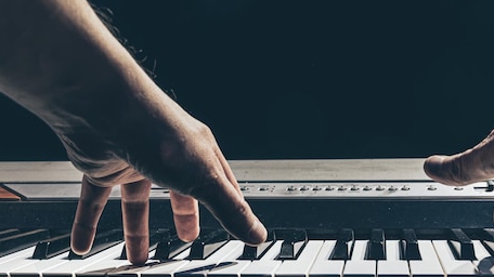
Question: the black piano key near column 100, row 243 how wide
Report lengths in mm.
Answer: Around 13 mm.

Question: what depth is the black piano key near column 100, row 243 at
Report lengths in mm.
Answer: Around 475 mm.

